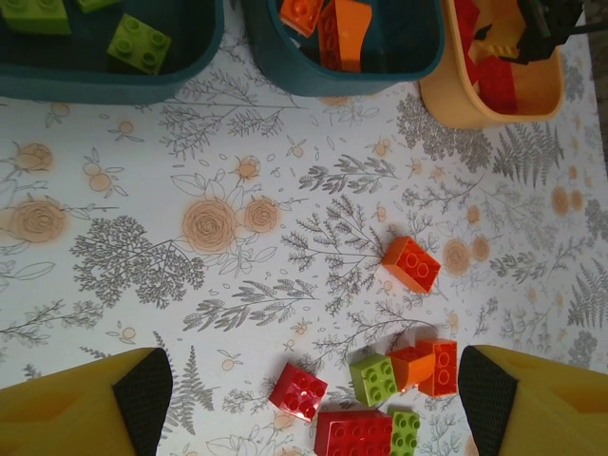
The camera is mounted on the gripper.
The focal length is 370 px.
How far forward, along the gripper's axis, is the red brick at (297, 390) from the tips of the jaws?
12.7 centimeters
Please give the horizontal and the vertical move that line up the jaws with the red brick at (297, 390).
Left by 0.9 centimeters, down by 15.9 centimeters
